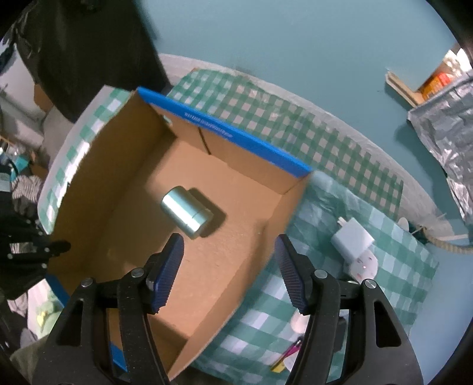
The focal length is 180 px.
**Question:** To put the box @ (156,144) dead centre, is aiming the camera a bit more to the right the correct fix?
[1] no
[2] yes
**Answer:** 1

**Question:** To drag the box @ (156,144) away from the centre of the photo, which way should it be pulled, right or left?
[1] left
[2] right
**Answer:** 1

